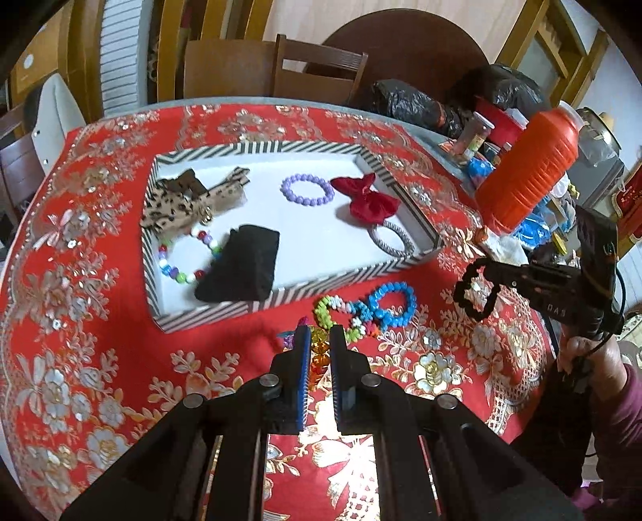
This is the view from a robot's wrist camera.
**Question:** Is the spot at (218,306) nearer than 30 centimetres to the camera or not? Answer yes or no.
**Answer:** Yes.

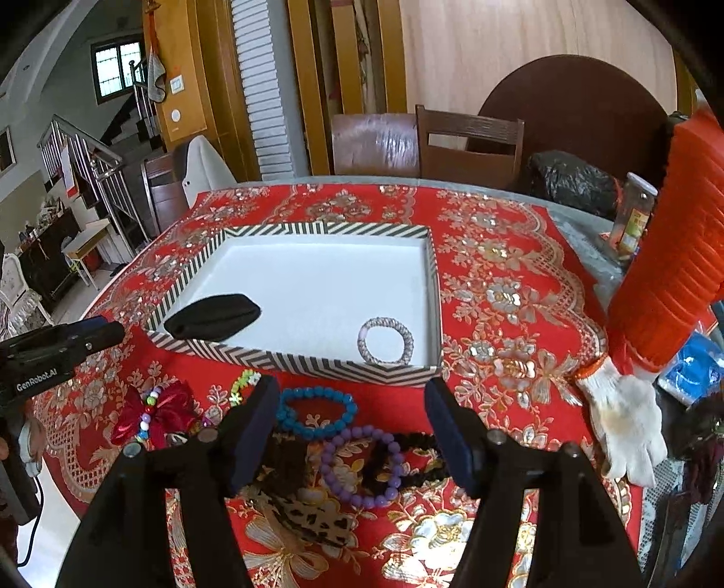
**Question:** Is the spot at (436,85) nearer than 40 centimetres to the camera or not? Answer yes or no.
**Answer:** No.

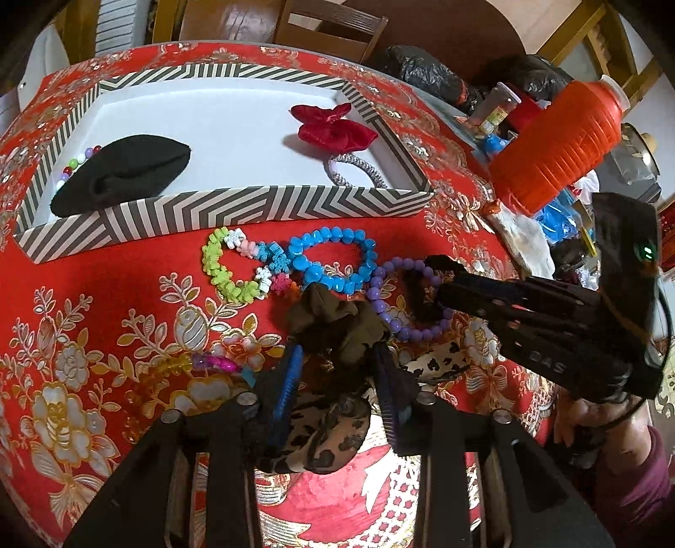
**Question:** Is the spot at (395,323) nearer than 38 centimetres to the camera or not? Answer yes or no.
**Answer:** Yes.

